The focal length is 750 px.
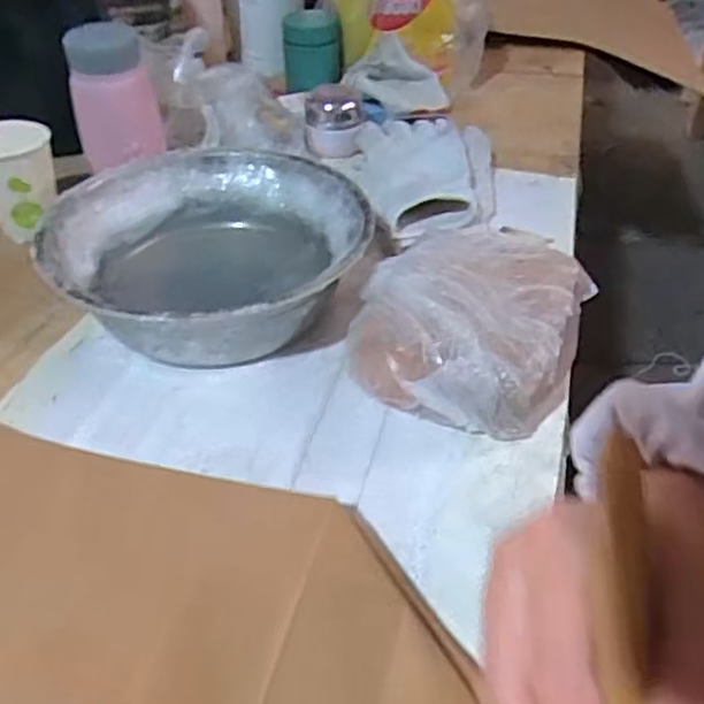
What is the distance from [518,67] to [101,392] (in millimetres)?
712

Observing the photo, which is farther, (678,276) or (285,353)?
(678,276)

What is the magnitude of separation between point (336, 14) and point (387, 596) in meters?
0.662

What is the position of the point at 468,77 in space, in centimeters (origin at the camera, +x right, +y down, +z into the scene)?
(13.8, -32.5, 89.1)

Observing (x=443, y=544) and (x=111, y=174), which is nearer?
(x=443, y=544)

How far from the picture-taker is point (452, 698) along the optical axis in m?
0.306

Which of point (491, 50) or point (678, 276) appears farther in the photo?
point (678, 276)

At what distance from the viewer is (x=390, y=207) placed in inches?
25.08

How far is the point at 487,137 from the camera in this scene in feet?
2.532

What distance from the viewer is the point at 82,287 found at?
519mm

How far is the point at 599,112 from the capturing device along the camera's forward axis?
2300mm

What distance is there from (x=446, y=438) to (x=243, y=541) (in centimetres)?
15.0

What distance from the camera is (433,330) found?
0.463 meters

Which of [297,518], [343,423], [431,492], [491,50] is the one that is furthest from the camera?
[491,50]

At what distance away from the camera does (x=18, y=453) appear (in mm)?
444

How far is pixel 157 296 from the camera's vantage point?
0.542m

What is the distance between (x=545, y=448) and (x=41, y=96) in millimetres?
655

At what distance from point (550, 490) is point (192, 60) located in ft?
1.737

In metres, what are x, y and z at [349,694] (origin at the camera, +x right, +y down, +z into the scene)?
(-0.001, 0.141, 0.309)

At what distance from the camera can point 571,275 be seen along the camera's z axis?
0.522m

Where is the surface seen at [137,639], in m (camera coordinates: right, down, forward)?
(-0.095, 0.127, 0.334)

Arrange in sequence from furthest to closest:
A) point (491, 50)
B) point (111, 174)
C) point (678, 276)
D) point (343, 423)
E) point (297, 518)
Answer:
1. point (678, 276)
2. point (491, 50)
3. point (111, 174)
4. point (343, 423)
5. point (297, 518)

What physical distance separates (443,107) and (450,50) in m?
0.070
